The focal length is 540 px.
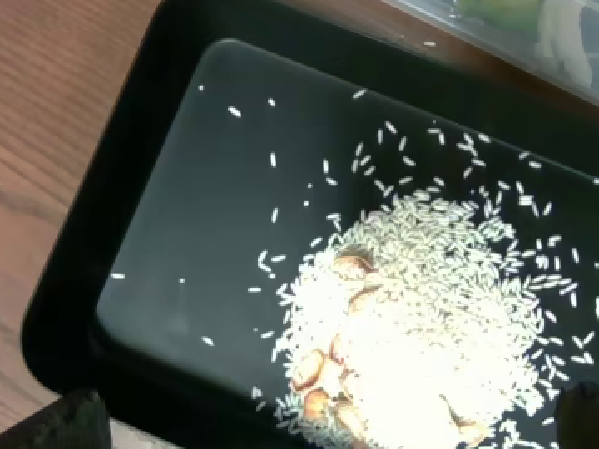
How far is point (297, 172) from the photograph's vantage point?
26.3 centimetres

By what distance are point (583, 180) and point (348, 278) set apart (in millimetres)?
122

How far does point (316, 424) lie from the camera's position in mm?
252

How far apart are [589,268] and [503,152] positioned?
69 mm

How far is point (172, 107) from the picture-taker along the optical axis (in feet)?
0.874

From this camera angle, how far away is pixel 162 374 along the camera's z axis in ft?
0.861

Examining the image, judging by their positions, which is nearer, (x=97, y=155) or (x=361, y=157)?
(x=97, y=155)

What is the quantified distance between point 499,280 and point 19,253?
0.235m

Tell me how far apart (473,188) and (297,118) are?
92 mm

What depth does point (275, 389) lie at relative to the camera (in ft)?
0.840

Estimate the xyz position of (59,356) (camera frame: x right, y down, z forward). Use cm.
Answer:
(-10.7, 5.9, 24.7)

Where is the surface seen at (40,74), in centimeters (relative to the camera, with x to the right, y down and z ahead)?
(-13.2, -7.7, 28.2)

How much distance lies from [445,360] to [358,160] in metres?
0.103

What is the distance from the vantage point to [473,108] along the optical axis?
9.78 inches

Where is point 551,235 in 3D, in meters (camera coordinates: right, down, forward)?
(0.120, 0.005, 0.251)

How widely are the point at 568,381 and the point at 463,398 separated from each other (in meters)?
0.050

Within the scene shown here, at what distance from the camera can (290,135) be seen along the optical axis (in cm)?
26.5

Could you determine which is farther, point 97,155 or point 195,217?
point 195,217

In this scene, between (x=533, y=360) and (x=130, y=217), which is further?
(x=130, y=217)

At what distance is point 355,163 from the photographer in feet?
0.856

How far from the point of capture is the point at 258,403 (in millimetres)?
257
